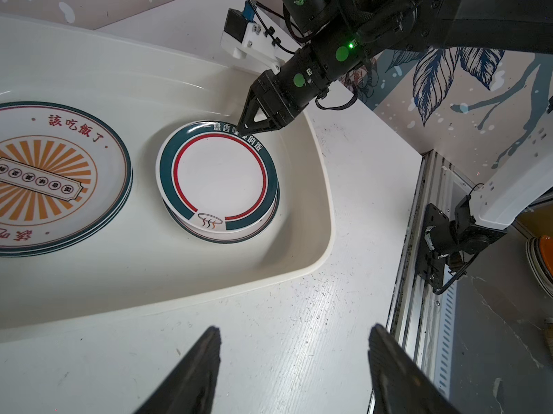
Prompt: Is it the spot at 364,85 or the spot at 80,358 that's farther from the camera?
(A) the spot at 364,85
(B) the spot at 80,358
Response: (A)

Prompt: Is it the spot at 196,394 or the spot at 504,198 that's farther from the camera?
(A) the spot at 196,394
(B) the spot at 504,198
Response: (B)

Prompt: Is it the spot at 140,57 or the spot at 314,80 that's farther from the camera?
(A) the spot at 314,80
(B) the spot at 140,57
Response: (B)

